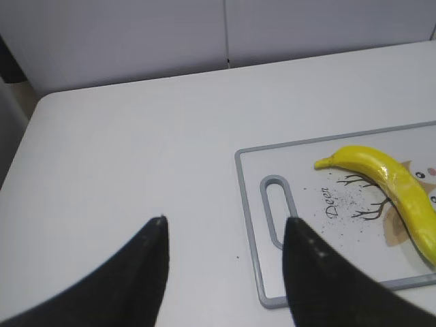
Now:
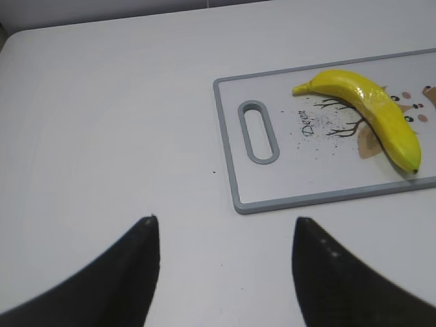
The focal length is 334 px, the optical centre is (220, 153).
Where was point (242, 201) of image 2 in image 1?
[267, 296]
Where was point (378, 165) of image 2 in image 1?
[405, 254]
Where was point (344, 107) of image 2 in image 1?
[368, 184]
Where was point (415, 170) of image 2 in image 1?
out of view
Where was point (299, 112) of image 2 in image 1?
[322, 189]
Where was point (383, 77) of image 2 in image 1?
[408, 150]
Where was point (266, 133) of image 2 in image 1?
[289, 212]
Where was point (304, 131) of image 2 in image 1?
[327, 212]
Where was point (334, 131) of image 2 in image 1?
[358, 213]
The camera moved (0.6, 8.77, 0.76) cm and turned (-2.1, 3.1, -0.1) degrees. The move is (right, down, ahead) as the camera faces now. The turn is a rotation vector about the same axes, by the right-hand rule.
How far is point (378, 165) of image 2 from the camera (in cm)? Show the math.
In image 1: (405, 254)
Lens distortion: small
With the camera's turn undone = (405, 254) rotated by (2.1, -3.1, 0.1) degrees = (380, 238)
Shift in y = 238 - 165 = 73 px
Pixels from centre = 238 - 153 = 85 px
Depth = (focal length * move down - pixels from centre * move ahead) / shift = (334 * 8.77 - 85 * 0.76) / 73 = (2929.18 - 64.6) / 73 = 2864.58 / 73 = 39.2 cm
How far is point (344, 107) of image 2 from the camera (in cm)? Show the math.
In image 1: (368, 184)
Lens distortion: small
With the camera's turn undone = (368, 184) rotated by (2.1, -3.1, 0.1) degrees = (346, 171)
Shift in y = 171 - 107 = 64 px
Pixels from centre = 171 - 153 = 18 px
Depth = (focal length * move down - pixels from centre * move ahead) / shift = (334 * 8.77 - 18 * 0.76) / 64 = (2929.18 - 13.68) / 64 = 2915.5 / 64 = 45.6 cm
